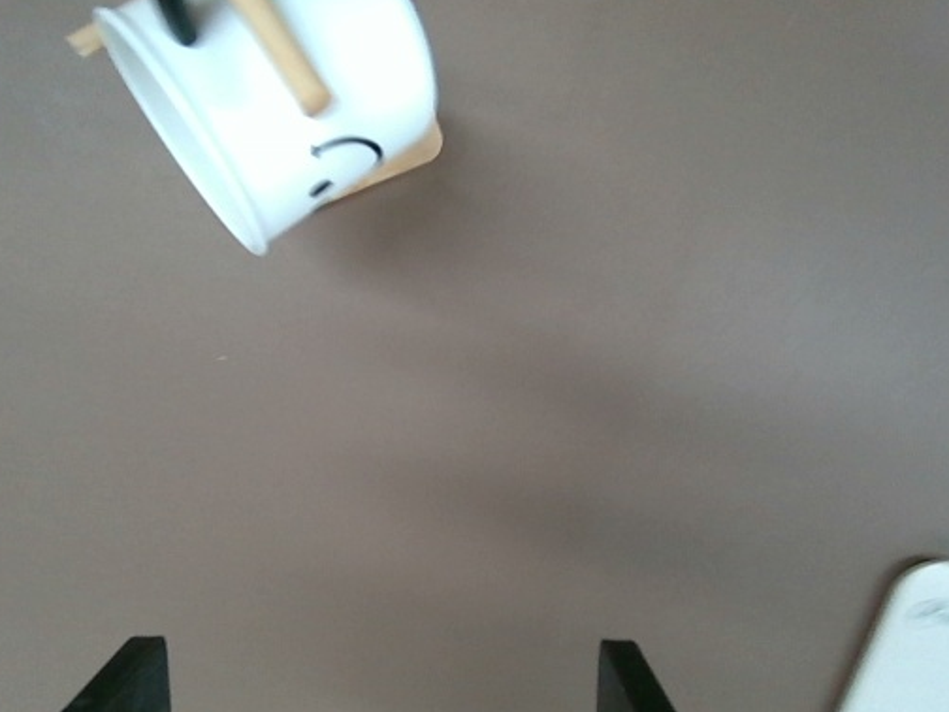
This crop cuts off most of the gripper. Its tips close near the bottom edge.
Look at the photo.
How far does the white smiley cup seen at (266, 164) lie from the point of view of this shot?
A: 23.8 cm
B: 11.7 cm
A
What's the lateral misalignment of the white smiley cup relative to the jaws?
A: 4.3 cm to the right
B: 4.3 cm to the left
B
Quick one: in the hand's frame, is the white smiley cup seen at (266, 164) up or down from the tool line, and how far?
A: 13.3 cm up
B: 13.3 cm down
A
